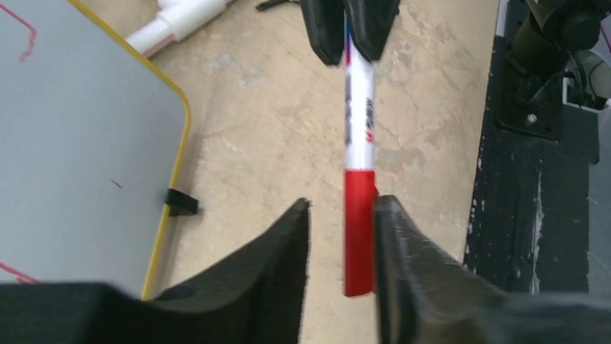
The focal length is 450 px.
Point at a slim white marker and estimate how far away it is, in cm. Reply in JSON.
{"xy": [357, 122], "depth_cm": 14.8}
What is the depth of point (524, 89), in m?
0.48
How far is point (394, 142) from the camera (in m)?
0.44
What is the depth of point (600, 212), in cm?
42.8
